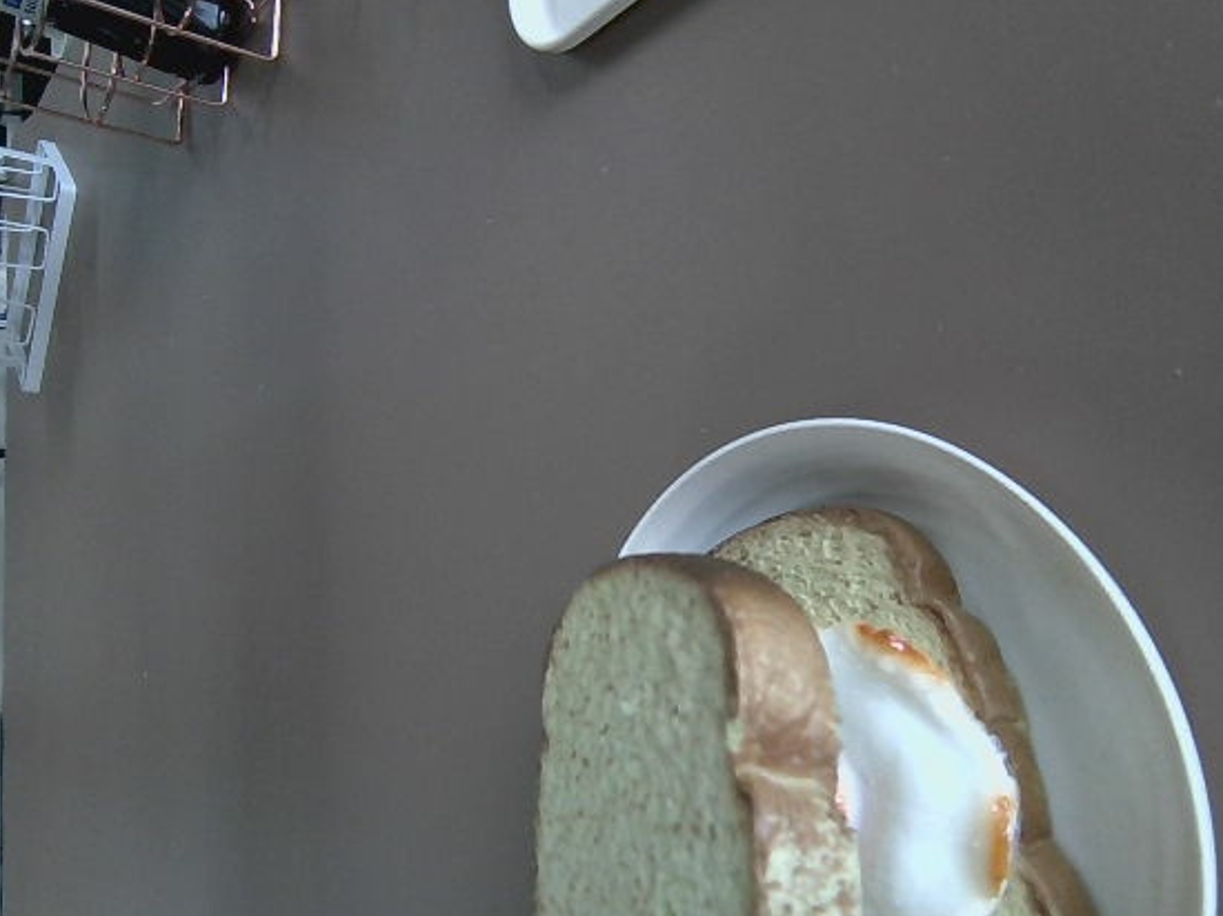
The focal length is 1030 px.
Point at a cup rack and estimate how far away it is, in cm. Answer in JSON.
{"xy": [21, 196], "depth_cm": 103.9}
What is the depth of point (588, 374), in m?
0.389
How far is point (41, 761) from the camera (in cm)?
101.5
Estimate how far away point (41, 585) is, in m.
1.041
